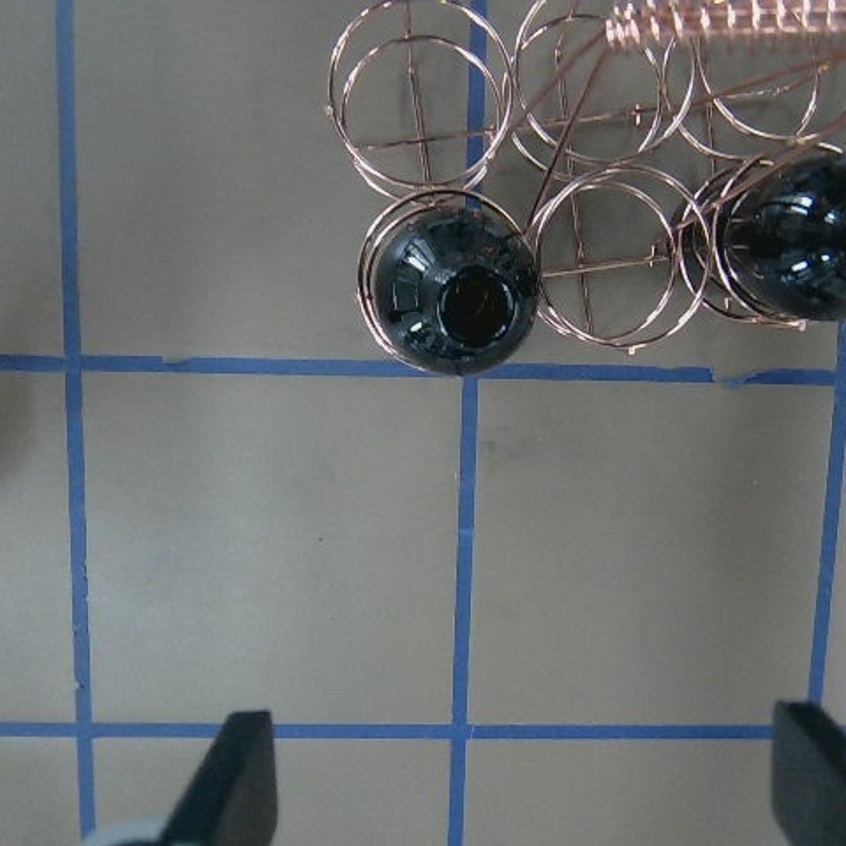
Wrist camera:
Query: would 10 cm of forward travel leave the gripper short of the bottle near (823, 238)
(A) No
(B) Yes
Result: B
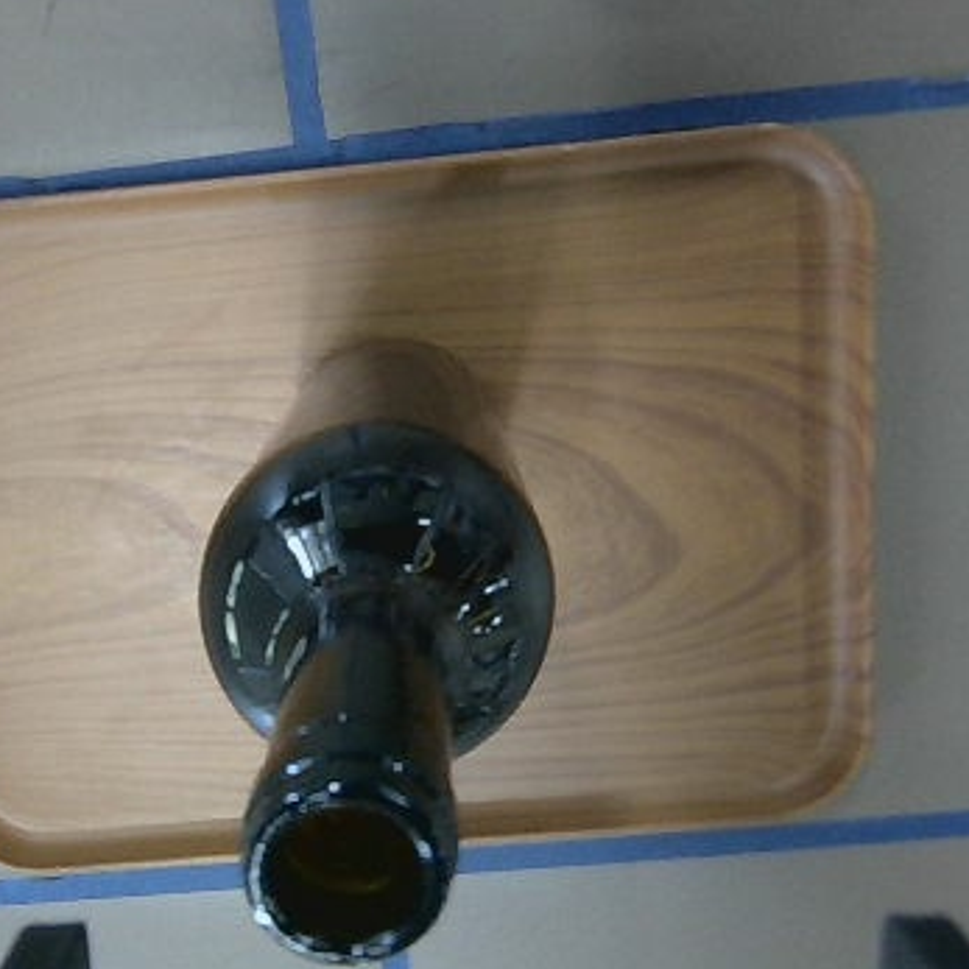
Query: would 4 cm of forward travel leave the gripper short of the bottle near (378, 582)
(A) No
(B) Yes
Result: B
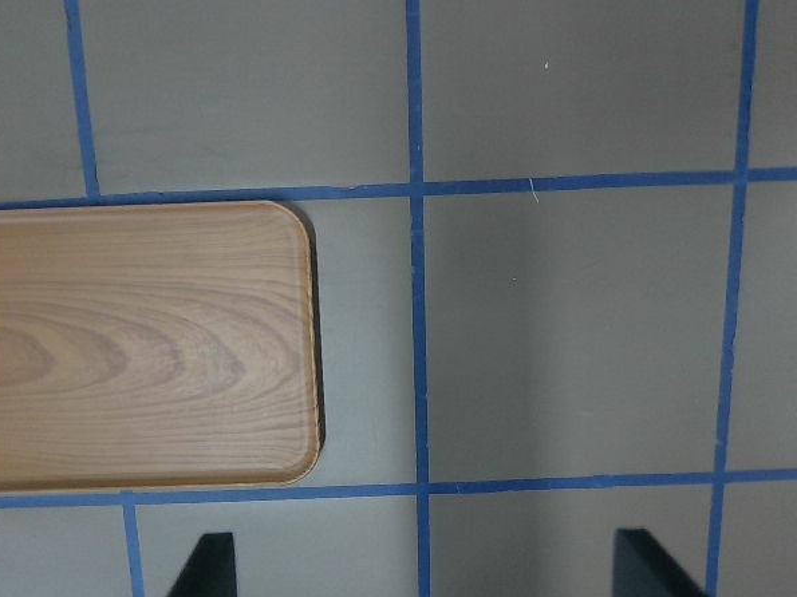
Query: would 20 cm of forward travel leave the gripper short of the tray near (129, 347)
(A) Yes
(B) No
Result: A
